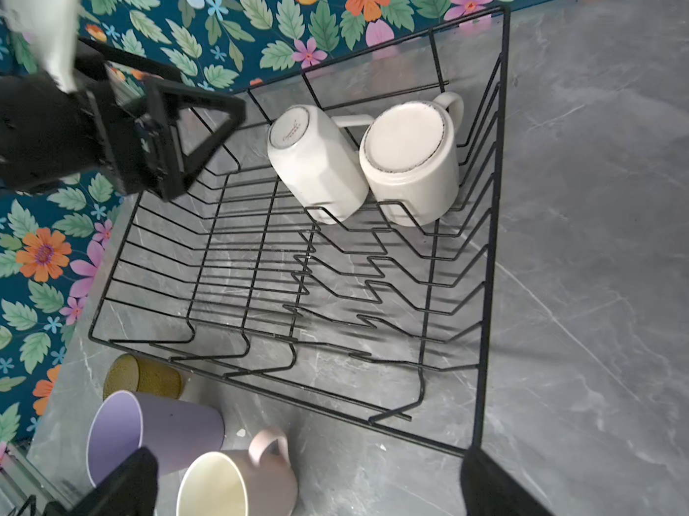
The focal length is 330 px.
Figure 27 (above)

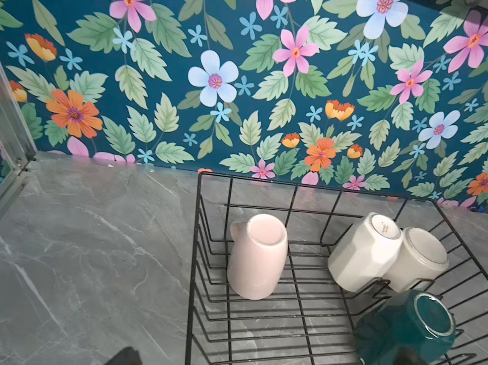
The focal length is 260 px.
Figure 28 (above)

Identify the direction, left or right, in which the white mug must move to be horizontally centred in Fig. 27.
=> right
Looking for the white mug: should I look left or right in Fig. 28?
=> right
